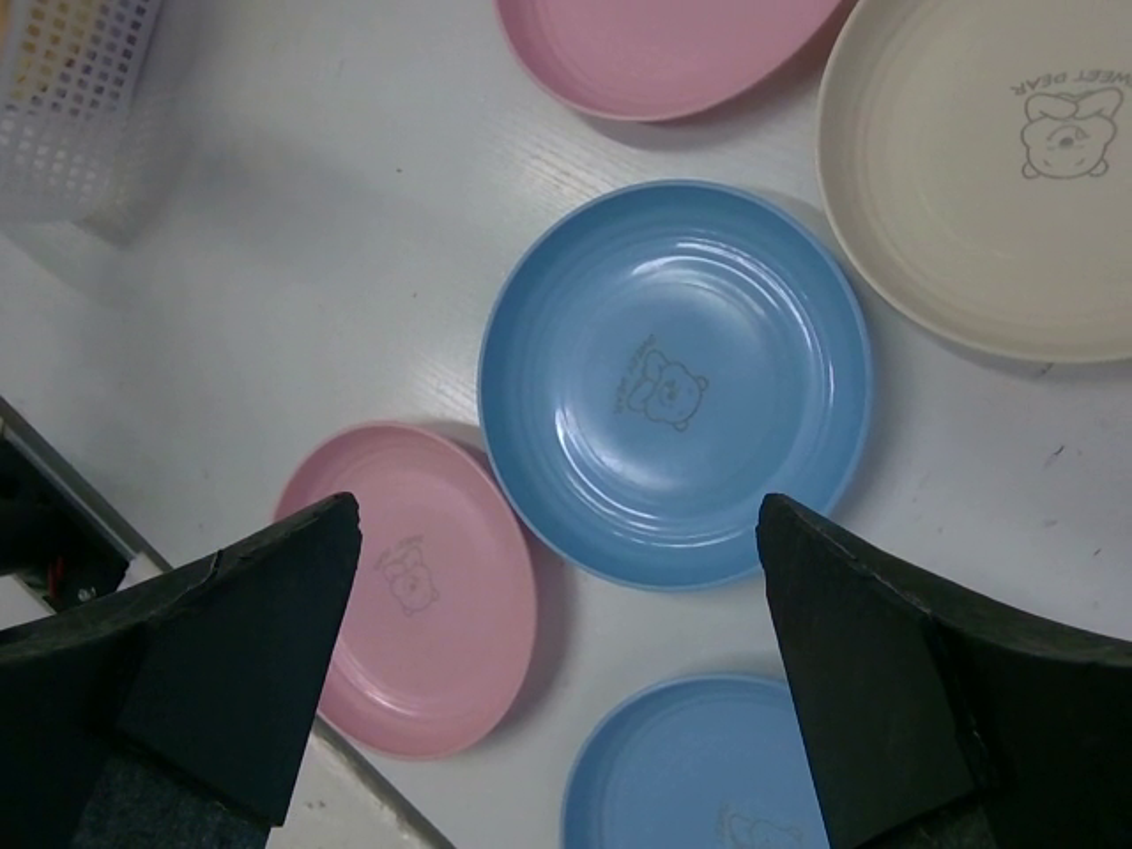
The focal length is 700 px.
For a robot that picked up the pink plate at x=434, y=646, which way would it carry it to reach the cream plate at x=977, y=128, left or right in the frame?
right
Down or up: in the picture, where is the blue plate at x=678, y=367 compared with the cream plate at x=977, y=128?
down
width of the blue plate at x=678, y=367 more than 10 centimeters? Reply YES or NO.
YES
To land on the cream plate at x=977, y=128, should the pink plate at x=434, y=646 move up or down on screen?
up
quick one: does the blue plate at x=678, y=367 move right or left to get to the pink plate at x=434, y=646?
left
